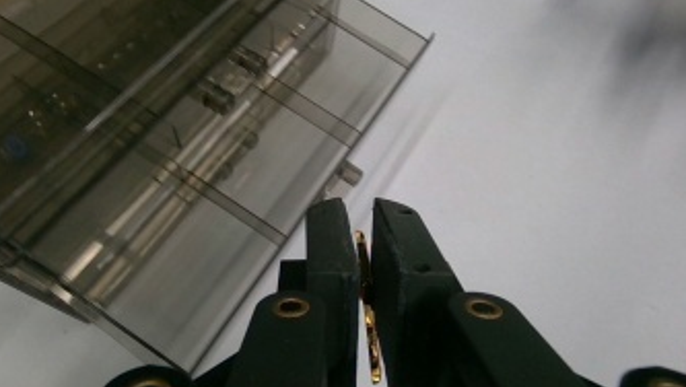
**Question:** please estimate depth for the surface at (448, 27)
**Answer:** 36.1 cm.

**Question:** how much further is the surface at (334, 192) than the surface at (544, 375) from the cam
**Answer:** 16.9 cm.

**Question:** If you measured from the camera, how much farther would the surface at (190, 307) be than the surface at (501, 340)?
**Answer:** 17.5 cm.

